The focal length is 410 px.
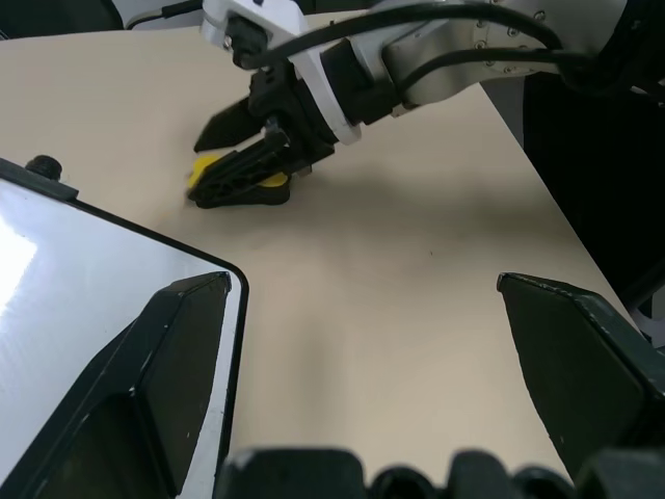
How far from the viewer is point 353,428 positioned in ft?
0.670

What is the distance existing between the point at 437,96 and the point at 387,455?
0.199 metres

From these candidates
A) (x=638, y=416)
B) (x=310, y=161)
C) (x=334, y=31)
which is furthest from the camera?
(x=310, y=161)

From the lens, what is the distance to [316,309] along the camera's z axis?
0.823 ft

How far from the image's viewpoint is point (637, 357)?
2.44 inches

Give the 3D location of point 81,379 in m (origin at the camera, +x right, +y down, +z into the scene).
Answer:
(-0.037, 0.019, 0.060)

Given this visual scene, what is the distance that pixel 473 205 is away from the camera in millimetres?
309

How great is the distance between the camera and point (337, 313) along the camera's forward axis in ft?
0.817

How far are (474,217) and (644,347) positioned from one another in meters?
0.245

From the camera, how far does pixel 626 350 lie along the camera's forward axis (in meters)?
0.063

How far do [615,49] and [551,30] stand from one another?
0.106ft

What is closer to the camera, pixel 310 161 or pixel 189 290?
pixel 189 290

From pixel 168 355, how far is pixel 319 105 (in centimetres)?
20.3

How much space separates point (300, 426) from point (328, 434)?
0.015 m

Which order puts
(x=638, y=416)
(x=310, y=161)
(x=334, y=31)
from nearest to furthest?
1. (x=638, y=416)
2. (x=334, y=31)
3. (x=310, y=161)

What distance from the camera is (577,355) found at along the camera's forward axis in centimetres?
7.2

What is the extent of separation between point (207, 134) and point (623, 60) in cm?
26.0

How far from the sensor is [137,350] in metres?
0.063

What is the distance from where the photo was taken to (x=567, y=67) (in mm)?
211

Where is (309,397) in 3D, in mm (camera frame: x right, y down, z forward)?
(-12, 77, 215)

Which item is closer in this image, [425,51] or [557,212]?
[425,51]

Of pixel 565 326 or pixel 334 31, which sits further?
pixel 334 31

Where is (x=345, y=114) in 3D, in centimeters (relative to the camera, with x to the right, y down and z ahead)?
(0.8, -8.2, 24.6)
